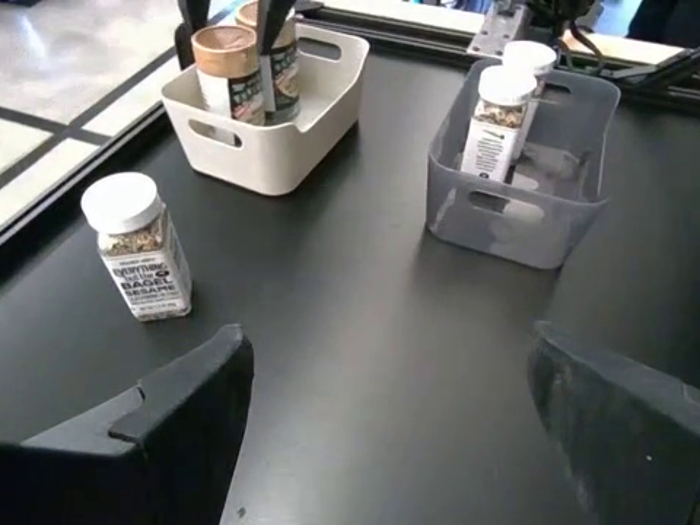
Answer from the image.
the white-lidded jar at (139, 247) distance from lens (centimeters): 30.4
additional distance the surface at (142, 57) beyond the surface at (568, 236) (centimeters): 207.1
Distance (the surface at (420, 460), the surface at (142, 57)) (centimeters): 269.2
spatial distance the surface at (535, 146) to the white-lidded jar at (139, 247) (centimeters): 41.0
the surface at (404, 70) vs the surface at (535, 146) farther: surface at (404, 70)
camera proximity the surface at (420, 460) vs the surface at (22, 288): surface at (420, 460)
